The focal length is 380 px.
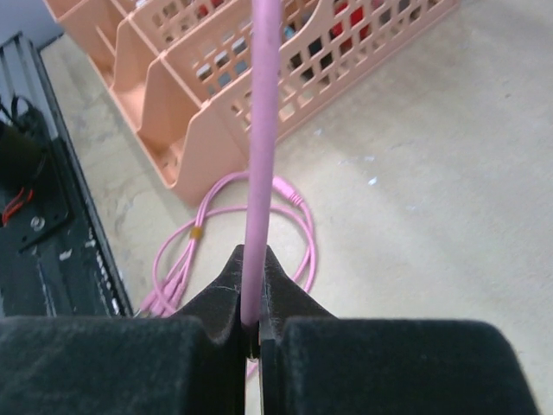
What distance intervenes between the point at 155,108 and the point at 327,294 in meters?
0.225

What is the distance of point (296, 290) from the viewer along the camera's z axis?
9.8 centimetres

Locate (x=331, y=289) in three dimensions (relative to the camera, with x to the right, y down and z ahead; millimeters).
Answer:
(41, 62, 285)

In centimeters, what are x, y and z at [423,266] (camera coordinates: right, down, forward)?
(10.6, 4.3, 27.4)

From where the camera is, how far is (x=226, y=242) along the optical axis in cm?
32.4

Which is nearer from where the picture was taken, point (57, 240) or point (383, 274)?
point (383, 274)

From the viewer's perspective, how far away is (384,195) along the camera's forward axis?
1.002 feet

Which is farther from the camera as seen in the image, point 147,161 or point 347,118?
point 147,161

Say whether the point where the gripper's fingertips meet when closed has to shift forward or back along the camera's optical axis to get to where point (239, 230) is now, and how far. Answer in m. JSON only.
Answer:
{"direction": "forward", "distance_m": 0.177}

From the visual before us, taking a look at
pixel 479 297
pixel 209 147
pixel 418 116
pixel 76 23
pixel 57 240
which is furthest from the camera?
pixel 76 23

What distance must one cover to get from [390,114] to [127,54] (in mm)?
264

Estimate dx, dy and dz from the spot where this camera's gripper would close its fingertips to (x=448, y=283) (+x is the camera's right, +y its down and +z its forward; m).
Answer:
(0.129, 0.035, 0.116)

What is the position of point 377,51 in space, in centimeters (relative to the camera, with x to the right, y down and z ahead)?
(9.0, -14.0, 34.3)

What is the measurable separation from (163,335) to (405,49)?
1.270 ft

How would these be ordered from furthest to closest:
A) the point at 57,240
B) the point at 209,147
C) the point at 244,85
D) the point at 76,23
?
the point at 76,23, the point at 57,240, the point at 209,147, the point at 244,85

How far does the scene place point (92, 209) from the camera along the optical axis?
38.3 centimetres

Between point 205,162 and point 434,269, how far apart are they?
19.5 centimetres

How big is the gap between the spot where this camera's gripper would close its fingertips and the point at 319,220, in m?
0.168

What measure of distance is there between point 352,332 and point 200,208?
0.314 metres

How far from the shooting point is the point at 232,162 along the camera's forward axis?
1.099 feet

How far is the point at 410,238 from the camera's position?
11.23 inches

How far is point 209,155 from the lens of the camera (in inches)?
12.23

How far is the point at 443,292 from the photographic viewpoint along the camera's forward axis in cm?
26.4

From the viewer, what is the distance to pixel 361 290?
0.914 ft

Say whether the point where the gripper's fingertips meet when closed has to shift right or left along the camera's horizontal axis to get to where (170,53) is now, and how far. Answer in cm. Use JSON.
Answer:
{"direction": "left", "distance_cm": 8.1}

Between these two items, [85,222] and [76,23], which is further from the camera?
[76,23]

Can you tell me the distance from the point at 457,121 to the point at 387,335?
12.77 inches
